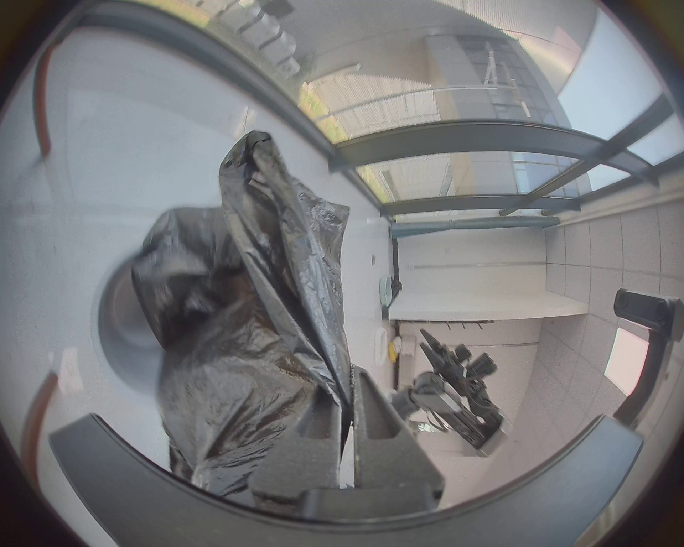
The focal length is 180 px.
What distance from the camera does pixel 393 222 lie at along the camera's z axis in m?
2.94

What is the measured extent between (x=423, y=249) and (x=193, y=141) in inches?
120.35

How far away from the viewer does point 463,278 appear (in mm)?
2546

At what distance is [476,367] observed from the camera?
0.38 metres

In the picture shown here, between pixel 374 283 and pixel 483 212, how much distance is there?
78.32 inches

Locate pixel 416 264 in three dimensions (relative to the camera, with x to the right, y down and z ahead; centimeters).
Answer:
(122.5, -15.4, 291.3)

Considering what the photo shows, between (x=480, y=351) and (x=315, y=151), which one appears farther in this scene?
(x=480, y=351)

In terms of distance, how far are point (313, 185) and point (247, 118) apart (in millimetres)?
478

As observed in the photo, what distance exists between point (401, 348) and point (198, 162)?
3.69 metres

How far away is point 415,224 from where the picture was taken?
275.9 centimetres

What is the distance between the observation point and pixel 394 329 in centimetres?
327.9

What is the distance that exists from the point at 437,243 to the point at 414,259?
46.2 cm

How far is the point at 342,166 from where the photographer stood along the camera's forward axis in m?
1.04

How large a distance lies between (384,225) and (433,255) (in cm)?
95.0

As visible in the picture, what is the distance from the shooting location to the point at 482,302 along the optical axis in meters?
2.37

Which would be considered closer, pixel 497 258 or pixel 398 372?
pixel 497 258

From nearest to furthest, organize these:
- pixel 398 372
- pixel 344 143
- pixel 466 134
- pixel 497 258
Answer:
pixel 466 134, pixel 344 143, pixel 497 258, pixel 398 372

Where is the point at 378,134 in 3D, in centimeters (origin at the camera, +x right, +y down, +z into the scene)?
(21.5, -82.1, 92.6)

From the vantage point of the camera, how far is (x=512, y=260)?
2184mm

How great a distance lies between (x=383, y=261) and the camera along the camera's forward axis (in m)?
2.44

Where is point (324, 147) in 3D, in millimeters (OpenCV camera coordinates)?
(-95, -695, 903)

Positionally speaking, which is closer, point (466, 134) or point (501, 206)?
point (466, 134)

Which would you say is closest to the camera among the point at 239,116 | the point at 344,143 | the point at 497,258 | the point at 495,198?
the point at 239,116
